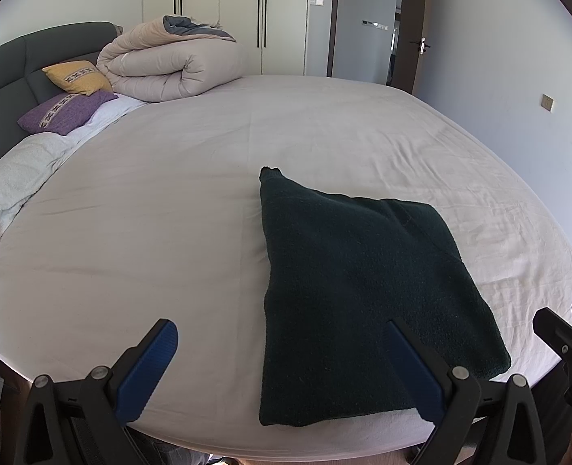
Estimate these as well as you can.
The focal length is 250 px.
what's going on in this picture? a dark green piece of fabric lies on a bed with a pale sheet, with gripper fingers in front and a rolled-up duvet and pillows at the back.
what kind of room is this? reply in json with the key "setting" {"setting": "bedroom"}
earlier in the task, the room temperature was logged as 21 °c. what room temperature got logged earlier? 21 °c
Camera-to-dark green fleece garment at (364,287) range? 9.7 inches.
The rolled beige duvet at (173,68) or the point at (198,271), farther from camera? The rolled beige duvet at (173,68).
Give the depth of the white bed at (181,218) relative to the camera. 12.9 inches.
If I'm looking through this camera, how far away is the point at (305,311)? 8.6 inches.
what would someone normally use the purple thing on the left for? it's a pillow, for resting your head or leaning on.
